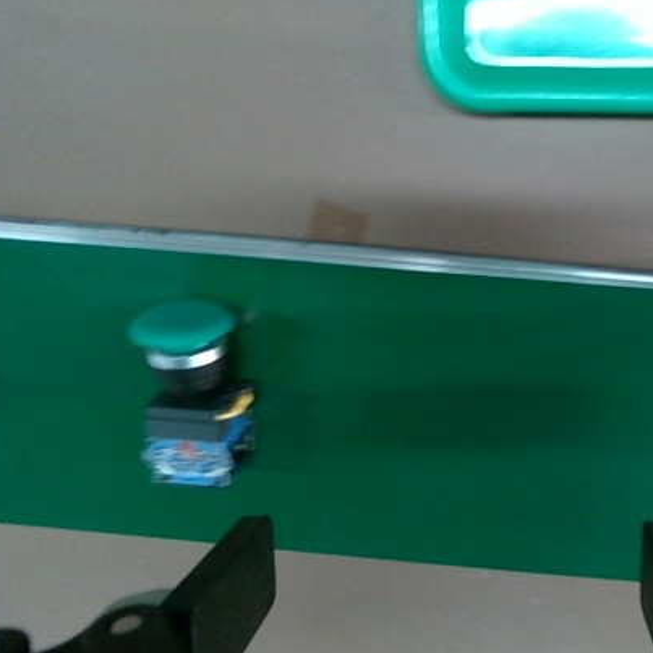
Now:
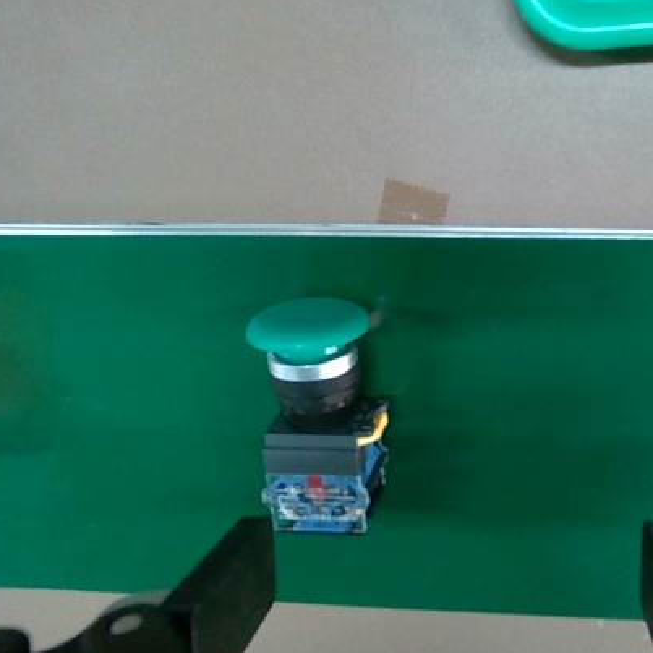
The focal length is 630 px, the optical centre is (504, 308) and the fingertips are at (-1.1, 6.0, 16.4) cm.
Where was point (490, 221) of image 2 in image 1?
[396, 240]
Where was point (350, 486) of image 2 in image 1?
[216, 450]
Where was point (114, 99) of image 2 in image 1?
[81, 112]
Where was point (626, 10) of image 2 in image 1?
[520, 80]
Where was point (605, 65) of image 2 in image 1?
[500, 120]
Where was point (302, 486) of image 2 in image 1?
[175, 449]
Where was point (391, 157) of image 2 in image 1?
[319, 182]
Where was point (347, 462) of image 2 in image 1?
[213, 431]
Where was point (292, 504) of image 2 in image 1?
[167, 462]
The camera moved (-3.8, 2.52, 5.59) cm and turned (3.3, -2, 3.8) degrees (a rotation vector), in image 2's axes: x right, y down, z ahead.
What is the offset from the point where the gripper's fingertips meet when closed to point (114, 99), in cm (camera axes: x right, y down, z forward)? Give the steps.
Match in image 1: (81, 112)
Lens distortion: small
Without the rotation = (81, 112) rotated by (-3.3, 2, -3.8) degrees = (108, 182)
Disparity in y = 182 - 99 = 83 px
Pixels from centre = 182 - 308 = -126 px
Depth = (focal length * move down - pixels from centre * move ahead) / disparity = (630 * 2.52 - (-126) * 5.59) / 83 = (1587.6 - (-704.34)) / 83 = 2291.94 / 83 = 27.6 cm
Right of the camera ≈ -17.4 cm
Down from the camera ≈ -9.3 cm
Offset = (right, down, depth) - fingertips = (-17.4, -9.3, 27.6) - (-1.1, 6.0, 16.4) = (-16.3, -15.3, 11.2) cm
If I closed now, would that point be between the fingertips? no
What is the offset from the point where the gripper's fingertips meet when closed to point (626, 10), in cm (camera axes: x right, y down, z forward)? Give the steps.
Match in image 1: (520, 80)
Lens distortion: small
Without the rotation = (520, 80) rotated by (-3.3, 2, -3.8) degrees = (528, 119)
Disparity in y = 119 - 10 = 109 px
Pixels from centre = 119 - 308 = -189 px
Depth = (focal length * move down - pixels from centre * move ahead) / disparity = (630 * 2.52 - (-189) * 5.59) / 109 = (1587.6 - (-1056.51)) / 109 = 2644.11 / 109 = 24.3 cm
Right of the camera = (x - centre x) * depth / focal length = (626 - 504) * 24.3 / 630 = 4.7 cm
Down from the camera = (y - centre y) * depth / focal length = (10 - 308) * 24.3 / 630 = -11.5 cm
Offset = (right, down, depth) - fingertips = (4.7, -11.5, 24.3) - (-1.1, 6.0, 16.4) = (5.8, -17.5, 7.9) cm
If I closed now, would that point be between the fingertips? no
